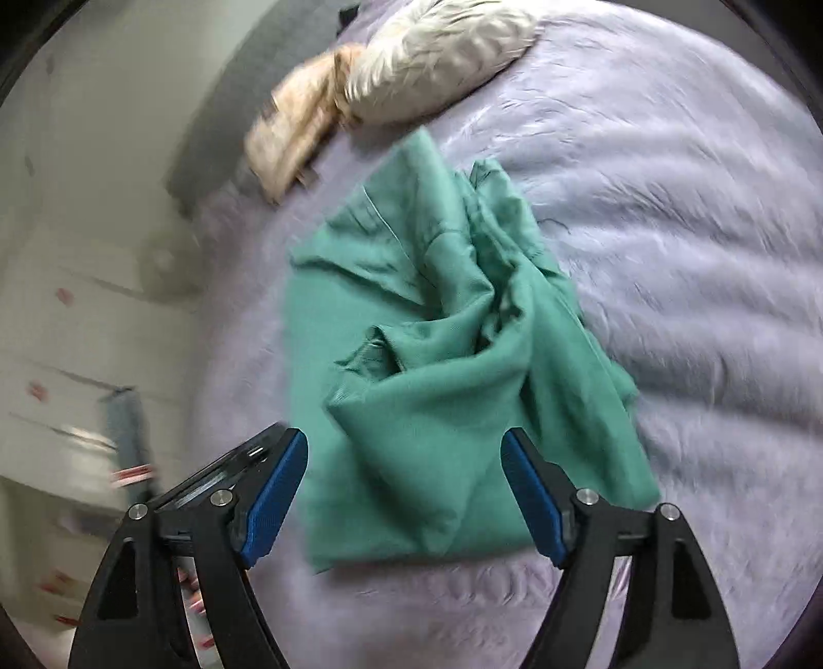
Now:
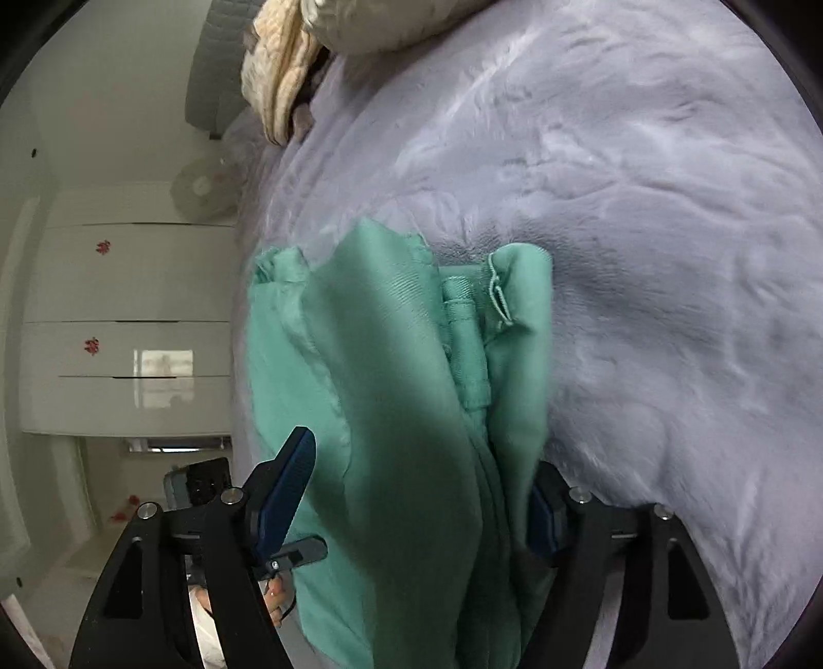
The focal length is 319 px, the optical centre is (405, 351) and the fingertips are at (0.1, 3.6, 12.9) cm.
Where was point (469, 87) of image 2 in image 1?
[457, 131]
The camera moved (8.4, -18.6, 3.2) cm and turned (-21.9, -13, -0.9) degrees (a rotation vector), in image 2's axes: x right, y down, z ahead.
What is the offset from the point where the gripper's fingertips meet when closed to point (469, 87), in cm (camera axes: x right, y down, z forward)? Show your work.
Match in image 1: (457, 131)
Lens distortion: too large to triangulate
Depth ≈ 13.0 cm
Right of the camera ≈ 3.6 cm
Down from the camera ≈ -14.8 cm
Offset = (right, down, depth) − fingertips = (3.6, -14.8, 13.0) − (0.1, 3.6, 12.9) = (3.5, -18.4, 0.1) cm
Is that point where the fingertips would close? no
